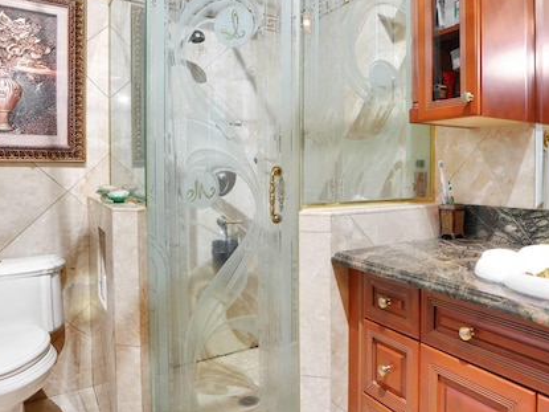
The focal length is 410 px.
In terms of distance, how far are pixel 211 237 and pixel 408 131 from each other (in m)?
0.86

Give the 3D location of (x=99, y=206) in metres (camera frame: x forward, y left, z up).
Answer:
(1.95, 0.76, 0.00)

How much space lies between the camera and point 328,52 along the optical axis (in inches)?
55.3

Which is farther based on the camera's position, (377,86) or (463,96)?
(377,86)

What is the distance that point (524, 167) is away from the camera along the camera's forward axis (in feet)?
4.38

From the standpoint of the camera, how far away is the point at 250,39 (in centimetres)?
139

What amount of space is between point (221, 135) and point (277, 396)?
3.04 feet

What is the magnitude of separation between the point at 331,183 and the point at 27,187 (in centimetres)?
158

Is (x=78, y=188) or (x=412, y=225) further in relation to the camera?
(x=78, y=188)

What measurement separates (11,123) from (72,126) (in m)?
0.24

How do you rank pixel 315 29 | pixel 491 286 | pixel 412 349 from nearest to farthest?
pixel 491 286, pixel 412 349, pixel 315 29

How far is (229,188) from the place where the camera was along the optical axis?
1.47m

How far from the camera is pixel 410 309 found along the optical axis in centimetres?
110

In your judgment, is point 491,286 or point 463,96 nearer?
point 491,286

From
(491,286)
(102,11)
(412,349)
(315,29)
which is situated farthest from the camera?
(102,11)

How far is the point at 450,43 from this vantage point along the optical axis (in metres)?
1.24

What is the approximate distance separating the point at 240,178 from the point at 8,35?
148 cm

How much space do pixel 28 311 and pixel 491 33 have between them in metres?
2.17

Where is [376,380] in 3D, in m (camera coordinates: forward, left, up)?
(1.26, -0.32, -0.54)

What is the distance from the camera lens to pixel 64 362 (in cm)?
232

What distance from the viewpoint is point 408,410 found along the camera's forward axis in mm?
1119

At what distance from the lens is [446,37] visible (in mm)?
1244

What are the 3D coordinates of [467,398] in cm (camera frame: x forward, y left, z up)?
(95, -46, -46)
